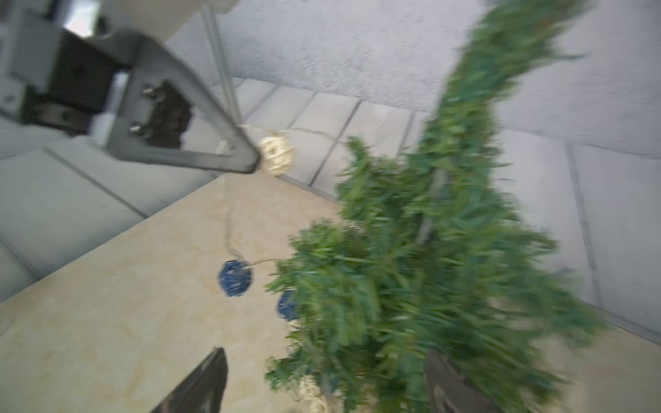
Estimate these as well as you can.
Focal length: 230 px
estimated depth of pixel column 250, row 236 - 573 millimeters.
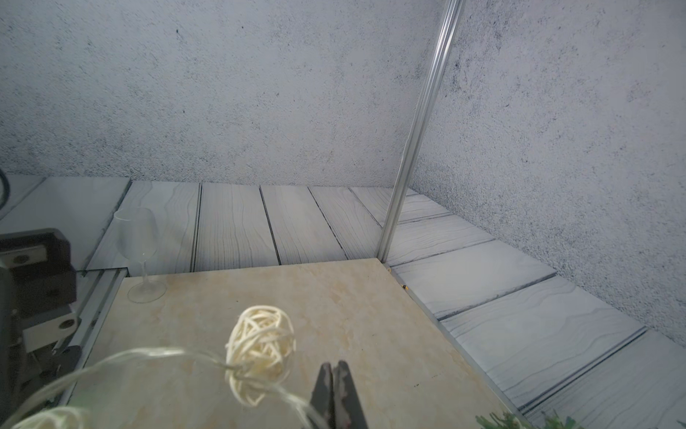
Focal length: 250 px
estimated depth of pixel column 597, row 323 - 404 millimeters.
